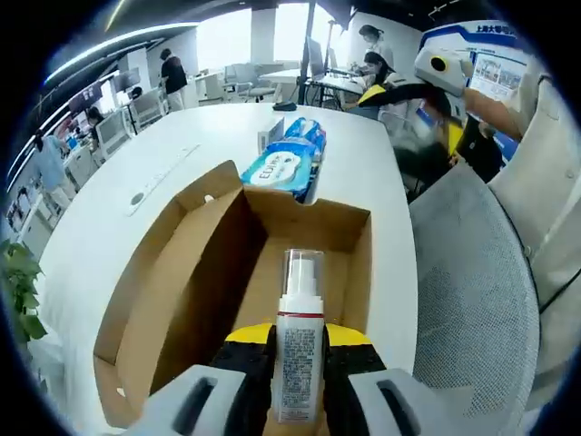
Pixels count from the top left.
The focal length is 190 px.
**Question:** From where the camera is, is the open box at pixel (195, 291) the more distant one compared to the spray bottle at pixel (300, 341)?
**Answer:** Yes.

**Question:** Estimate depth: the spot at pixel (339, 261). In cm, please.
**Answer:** Approximately 26.5 cm.

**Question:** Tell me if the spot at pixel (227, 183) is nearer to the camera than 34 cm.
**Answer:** Yes.

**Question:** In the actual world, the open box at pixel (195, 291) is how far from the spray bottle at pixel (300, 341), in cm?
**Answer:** Approximately 11.4 cm.

